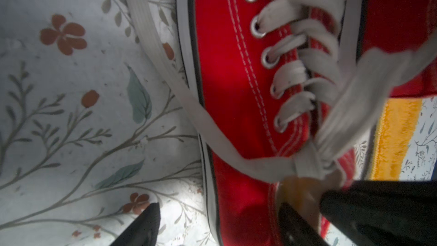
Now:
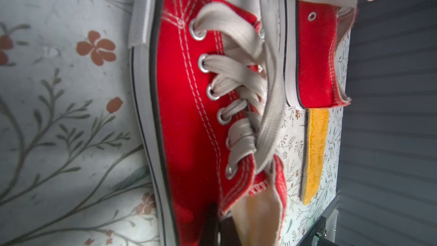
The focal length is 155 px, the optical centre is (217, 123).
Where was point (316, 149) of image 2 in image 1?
[390, 155]
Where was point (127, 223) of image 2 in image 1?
[114, 220]
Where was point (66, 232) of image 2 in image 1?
[52, 222]
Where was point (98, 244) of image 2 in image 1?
[85, 236]
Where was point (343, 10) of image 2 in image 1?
out of view
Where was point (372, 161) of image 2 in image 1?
out of view
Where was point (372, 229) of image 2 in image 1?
out of view
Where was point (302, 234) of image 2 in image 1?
out of view
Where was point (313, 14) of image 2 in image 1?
out of view
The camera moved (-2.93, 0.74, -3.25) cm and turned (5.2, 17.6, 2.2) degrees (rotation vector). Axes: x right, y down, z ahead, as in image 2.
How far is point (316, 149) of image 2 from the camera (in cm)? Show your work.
Same point in image 1: (390, 155)
Lens distortion: small
Without the rotation = (390, 155) rotated by (-5.2, -17.6, -2.2) degrees = (311, 156)
Parallax in y = 156 - 149 = 7 px, too small to triangulate
Depth ≈ 29.9 cm
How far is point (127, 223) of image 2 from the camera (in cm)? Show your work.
Same point in image 1: (114, 220)
Lens distortion: small, but non-square pixels can throw off triangulation
Depth ≈ 10.1 cm
